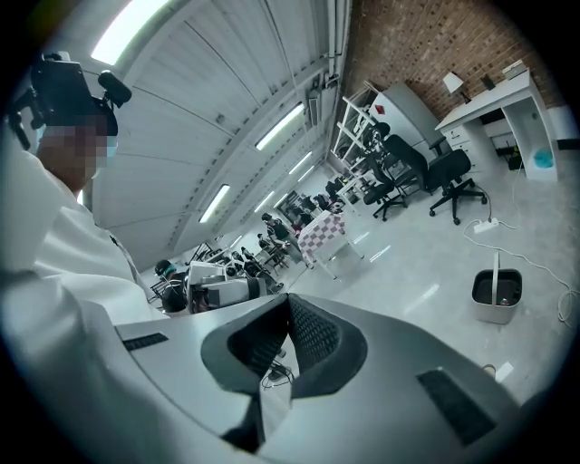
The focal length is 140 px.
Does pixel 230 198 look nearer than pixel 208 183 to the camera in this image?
No

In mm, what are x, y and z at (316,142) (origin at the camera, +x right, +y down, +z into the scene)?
(905, -2902, 4136)

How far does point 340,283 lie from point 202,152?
114.48 inches

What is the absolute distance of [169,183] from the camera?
1.776 m

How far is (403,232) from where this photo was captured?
4.680 feet

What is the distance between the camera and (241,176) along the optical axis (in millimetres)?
3516

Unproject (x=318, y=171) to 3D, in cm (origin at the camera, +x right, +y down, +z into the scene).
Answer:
(99.8, -198.7, 451.8)

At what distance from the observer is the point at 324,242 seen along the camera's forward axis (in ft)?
5.854

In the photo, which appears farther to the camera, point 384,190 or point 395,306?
point 384,190

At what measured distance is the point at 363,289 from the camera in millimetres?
1290

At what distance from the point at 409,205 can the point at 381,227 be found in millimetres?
570

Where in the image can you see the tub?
(497, 296)

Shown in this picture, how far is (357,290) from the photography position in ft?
4.436

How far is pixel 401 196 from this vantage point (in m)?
1.802

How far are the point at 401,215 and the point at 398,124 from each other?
1312 mm

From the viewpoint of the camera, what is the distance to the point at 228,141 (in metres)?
2.109

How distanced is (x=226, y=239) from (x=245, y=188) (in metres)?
2.147

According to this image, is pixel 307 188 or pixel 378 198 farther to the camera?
pixel 307 188
